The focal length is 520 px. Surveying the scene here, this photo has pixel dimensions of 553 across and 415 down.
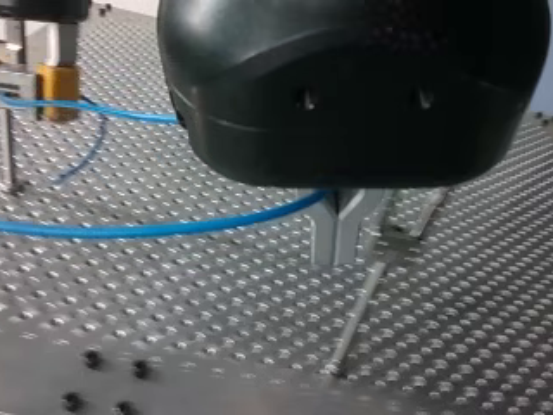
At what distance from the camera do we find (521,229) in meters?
0.57

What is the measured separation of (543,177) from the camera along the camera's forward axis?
699 mm

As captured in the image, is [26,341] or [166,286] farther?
[166,286]

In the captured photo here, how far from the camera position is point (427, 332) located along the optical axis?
0.41 m

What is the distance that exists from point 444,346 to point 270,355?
0.14 meters

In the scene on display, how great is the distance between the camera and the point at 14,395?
30.0 centimetres

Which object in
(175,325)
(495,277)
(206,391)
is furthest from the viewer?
(495,277)

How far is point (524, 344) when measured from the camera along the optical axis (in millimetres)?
423

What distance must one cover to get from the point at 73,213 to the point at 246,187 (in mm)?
163

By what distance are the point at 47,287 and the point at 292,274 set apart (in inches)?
7.24

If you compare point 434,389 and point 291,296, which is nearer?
point 434,389

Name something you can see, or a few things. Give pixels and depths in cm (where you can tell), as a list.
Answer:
- thin post (358, 312): 33.6 cm
- blue cable (94, 230)

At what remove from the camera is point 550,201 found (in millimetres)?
642

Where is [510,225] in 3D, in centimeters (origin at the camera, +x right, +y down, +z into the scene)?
(25.9, 2.0, 57.4)

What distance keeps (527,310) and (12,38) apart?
46.4cm

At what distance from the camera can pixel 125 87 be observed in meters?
0.64

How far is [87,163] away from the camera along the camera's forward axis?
0.50m

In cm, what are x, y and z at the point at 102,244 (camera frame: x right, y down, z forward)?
(-13.6, 2.9, 41.7)
